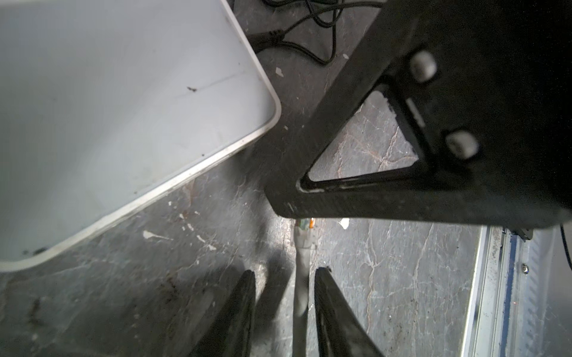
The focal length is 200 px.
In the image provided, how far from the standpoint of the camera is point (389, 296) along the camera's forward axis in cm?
13.8

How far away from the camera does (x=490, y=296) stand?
19.0cm

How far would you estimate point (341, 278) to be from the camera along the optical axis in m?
0.123

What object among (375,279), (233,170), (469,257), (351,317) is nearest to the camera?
(351,317)

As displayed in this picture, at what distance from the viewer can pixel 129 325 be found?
0.258 feet

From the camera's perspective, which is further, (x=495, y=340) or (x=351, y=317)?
(x=495, y=340)

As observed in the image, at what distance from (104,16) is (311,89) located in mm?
100

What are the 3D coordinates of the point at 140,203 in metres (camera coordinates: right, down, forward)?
(-0.048, 0.011, 0.067)

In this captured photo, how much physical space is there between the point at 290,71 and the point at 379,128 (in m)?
0.079

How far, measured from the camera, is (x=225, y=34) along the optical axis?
0.087 meters

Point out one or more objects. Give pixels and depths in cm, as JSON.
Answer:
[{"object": "dark veined table", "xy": [386, 278], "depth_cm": 13.9}]

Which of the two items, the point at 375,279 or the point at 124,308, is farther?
the point at 375,279

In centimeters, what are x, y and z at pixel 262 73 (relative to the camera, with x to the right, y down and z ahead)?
(-1.1, -4.1, 9.2)

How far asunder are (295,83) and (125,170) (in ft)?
0.323

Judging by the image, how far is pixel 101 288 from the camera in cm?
7.6

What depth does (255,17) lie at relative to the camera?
0.391 ft

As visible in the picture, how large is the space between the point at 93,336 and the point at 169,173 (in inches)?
2.53

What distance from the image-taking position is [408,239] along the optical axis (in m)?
0.152
